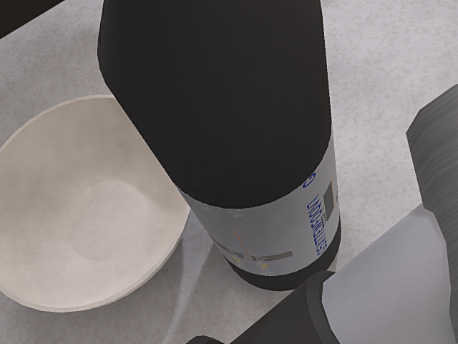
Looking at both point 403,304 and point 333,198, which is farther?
point 333,198

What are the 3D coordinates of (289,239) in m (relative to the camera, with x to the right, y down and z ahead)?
(0.033, 0.036, 0.321)

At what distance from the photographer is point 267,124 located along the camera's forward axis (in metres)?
0.215

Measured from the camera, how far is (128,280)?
418mm

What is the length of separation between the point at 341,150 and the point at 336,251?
81 millimetres

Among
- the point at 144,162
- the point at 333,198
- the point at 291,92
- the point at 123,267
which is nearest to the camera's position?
the point at 291,92

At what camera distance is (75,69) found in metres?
0.536

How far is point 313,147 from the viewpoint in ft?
0.843

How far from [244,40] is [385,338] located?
105mm

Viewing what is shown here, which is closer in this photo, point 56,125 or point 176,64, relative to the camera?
point 176,64

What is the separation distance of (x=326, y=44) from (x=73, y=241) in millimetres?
260

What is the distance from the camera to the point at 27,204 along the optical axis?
460 millimetres

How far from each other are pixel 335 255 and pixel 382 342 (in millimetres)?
227

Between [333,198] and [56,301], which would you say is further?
[56,301]

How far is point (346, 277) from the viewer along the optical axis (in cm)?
20.3

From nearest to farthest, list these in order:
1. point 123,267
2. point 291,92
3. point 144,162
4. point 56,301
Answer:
point 291,92
point 56,301
point 123,267
point 144,162

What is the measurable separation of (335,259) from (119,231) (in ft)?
0.538

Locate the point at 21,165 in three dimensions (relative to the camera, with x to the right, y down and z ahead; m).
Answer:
(-0.162, -0.005, 0.458)

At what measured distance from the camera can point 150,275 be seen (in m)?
0.381

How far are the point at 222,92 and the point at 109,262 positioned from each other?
10.85 inches

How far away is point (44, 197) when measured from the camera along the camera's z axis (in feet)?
1.535

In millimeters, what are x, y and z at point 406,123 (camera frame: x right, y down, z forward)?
(134, -37, 447)

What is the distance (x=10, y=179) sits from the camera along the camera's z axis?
0.453 meters
